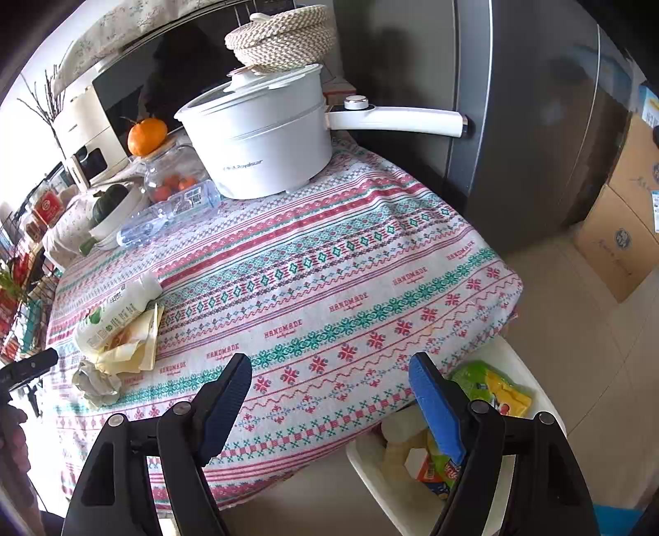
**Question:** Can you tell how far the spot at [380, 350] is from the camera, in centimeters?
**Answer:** It's about 22.1 cm away.

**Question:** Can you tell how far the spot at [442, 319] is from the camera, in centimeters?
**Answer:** It's about 21.9 cm away.

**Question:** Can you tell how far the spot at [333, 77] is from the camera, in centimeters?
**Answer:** It's about 46.4 cm away.

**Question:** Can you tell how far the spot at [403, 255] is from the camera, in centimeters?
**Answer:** It's about 27.1 cm away.

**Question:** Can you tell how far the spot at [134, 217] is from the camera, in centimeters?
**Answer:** It's about 34.0 cm away.

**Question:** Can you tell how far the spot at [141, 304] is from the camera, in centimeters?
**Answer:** It's about 27.4 cm away.

